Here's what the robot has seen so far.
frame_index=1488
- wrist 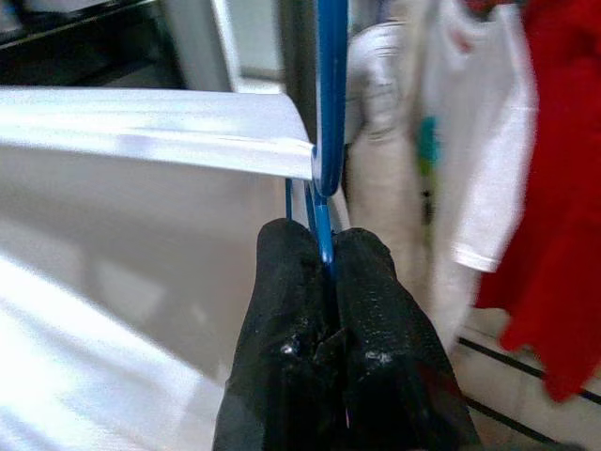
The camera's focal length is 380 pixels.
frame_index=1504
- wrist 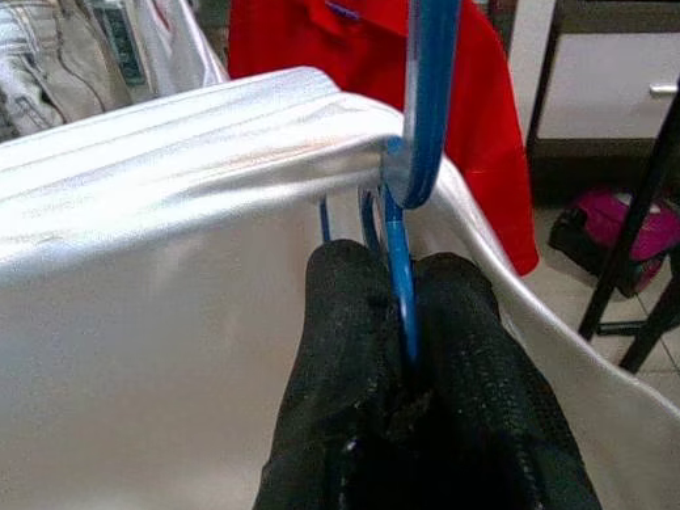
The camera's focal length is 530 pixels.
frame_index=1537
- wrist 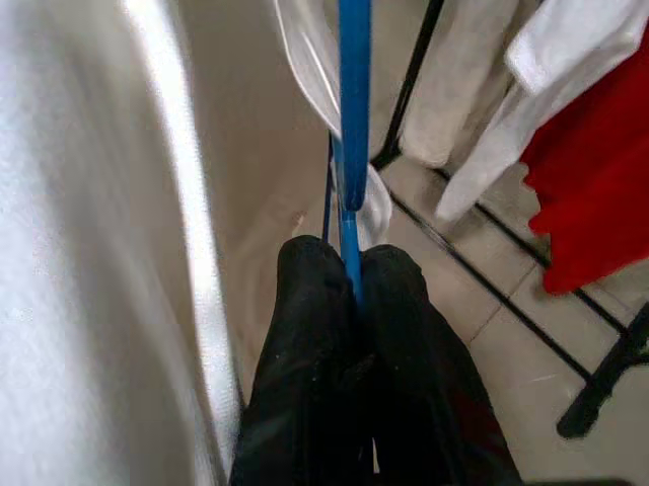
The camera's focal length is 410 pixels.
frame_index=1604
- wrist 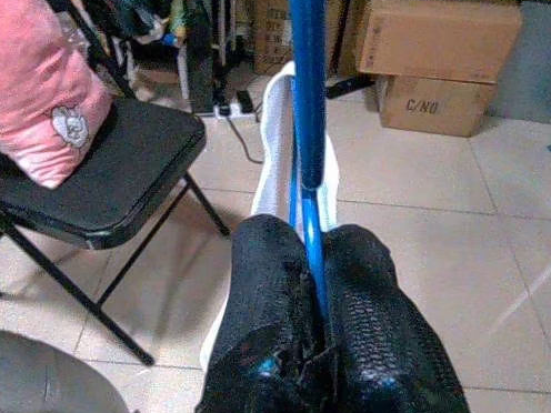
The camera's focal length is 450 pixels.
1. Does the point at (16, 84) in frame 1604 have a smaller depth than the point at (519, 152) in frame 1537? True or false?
false
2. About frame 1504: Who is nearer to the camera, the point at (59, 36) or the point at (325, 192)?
the point at (325, 192)
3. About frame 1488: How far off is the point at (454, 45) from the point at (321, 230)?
48.7cm
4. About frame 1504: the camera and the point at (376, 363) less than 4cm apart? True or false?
false
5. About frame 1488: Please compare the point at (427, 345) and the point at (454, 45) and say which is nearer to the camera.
the point at (427, 345)
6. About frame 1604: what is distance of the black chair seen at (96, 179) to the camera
81.2cm
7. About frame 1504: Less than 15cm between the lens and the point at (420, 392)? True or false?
true
